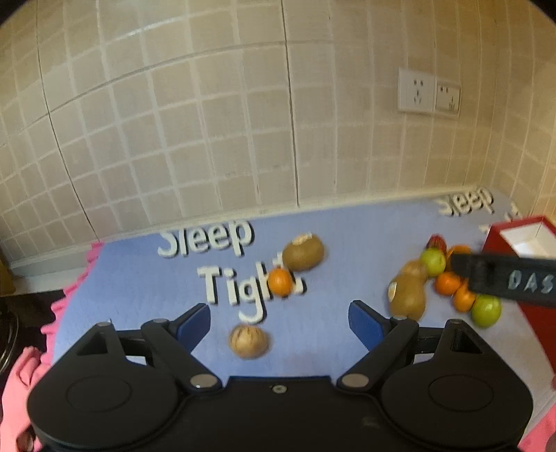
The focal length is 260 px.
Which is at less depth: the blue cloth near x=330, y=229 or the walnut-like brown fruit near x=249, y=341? the walnut-like brown fruit
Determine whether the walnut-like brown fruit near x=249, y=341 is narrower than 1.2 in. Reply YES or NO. NO
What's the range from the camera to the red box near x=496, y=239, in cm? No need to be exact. roughly 34 cm
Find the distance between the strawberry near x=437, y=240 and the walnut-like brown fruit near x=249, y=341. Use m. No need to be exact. roughly 0.34 m
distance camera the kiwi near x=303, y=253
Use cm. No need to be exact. roughly 38 cm
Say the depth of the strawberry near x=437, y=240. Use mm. roughly 385 mm
